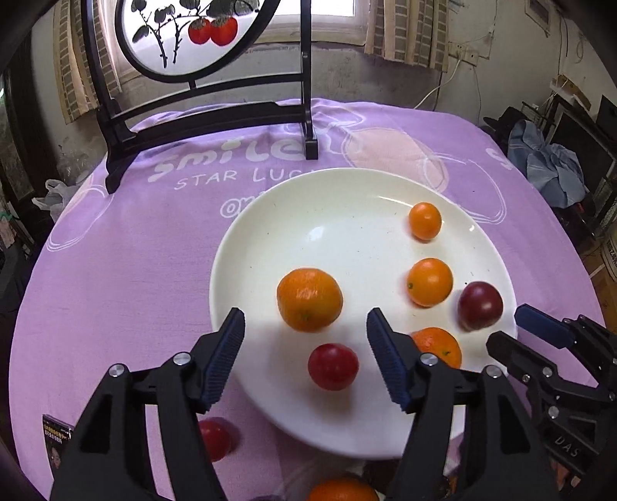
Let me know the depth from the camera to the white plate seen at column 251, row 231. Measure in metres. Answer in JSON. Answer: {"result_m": 0.194}
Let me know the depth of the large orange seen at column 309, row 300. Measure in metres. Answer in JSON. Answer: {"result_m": 0.137}
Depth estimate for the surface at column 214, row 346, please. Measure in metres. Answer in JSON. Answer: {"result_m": 0.084}
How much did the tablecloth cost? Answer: I can't tell what the tablecloth cost from a photo.
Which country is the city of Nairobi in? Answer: Kenya
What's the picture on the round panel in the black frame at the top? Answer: Red fruits on a leafy branch
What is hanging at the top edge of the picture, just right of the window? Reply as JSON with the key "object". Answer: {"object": "curtain"}
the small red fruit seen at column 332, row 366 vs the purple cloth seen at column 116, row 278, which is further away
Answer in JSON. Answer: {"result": "purple cloth"}
